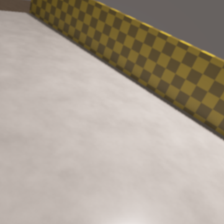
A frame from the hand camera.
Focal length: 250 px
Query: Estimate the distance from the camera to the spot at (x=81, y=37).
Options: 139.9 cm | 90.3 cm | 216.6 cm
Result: 90.3 cm
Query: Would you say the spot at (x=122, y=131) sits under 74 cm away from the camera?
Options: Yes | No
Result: Yes
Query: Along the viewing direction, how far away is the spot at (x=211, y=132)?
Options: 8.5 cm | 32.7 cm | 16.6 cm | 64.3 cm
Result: 64.3 cm
